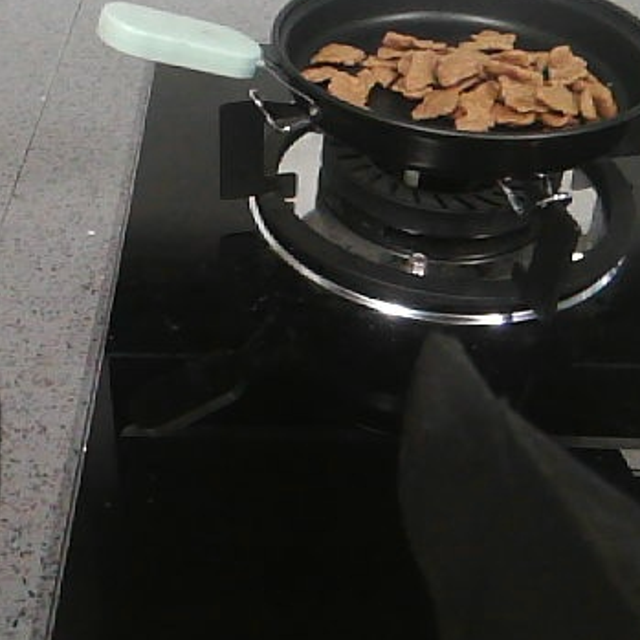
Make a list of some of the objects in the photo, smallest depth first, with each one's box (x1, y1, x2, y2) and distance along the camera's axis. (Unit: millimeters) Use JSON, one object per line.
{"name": "brown food piece", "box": [578, 81, 598, 121], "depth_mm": 365}
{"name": "brown food piece", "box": [453, 81, 501, 132], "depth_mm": 366}
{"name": "brown food piece", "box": [537, 83, 579, 116], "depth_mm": 367}
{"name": "brown food piece", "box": [490, 103, 537, 127], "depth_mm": 369}
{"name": "brown food piece", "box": [590, 79, 618, 119], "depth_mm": 372}
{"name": "brown food piece", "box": [499, 77, 539, 112], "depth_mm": 372}
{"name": "brown food piece", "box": [411, 88, 460, 119], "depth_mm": 379}
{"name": "brown food piece", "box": [436, 48, 486, 86], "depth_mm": 387}
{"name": "brown food piece", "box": [546, 46, 587, 84], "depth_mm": 390}
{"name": "brown food piece", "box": [398, 51, 440, 94], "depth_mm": 390}
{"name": "brown food piece", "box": [328, 70, 374, 106], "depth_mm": 393}
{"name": "brown food piece", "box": [462, 29, 517, 51], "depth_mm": 424}
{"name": "brown food piece", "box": [310, 42, 367, 66], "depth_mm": 424}

